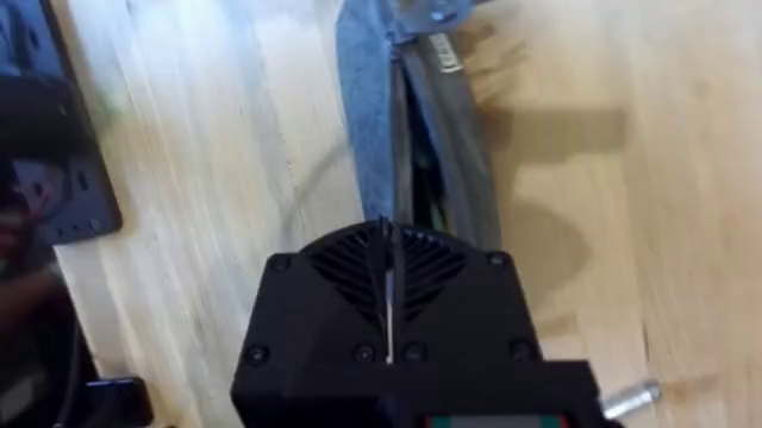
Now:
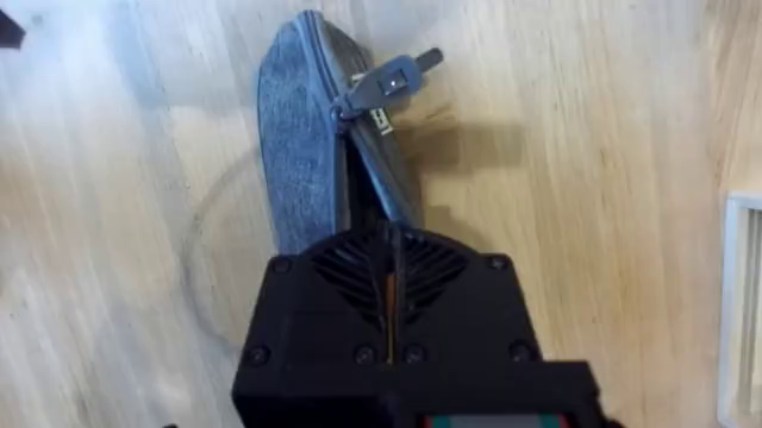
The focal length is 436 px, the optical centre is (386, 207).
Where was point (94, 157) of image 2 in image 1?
[206, 110]
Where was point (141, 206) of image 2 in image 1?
[243, 153]
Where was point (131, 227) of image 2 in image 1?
[236, 172]
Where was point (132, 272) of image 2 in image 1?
[237, 212]
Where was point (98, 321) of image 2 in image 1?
[210, 253]
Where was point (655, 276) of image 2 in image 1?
out of view
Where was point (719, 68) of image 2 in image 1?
out of view
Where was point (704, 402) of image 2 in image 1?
out of view
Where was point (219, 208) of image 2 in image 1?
[309, 154]
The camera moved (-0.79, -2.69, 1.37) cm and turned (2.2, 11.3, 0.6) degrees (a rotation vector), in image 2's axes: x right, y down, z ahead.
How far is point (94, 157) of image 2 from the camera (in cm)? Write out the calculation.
Same point in image 1: (206, 110)
Lens distortion: small
With the camera's turn undone = (206, 110) rotated by (-2.2, -11.3, -0.6) degrees = (96, 120)
Disparity in y = 120 - 157 = -37 px
Pixels from centre = 120 - 207 = -87 px
Depth = (focal length · move down - pixels from centre · move ahead) / disparity = (436 · (-2.69) - (-87) · 1.37) / (-37) = (-1172.84 - (-119.19)) / (-37) = -1053.65 / (-37) = 28.5 cm
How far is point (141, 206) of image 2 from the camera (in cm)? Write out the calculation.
Same point in image 1: (243, 153)
Lens distortion: small
With the camera's turn undone = (243, 153) rotated by (-2.2, -11.3, -0.6) degrees = (140, 168)
Disparity in y = 168 - 206 = -38 px
Pixels from centre = 168 - 207 = -39 px
Depth = (focal length · move down - pixels from centre · move ahead) / disparity = (436 · (-2.69) - (-39) · 1.37) / (-38) = (-1172.84 - (-53.43)) / (-38) = -1119.41 / (-38) = 29.5 cm
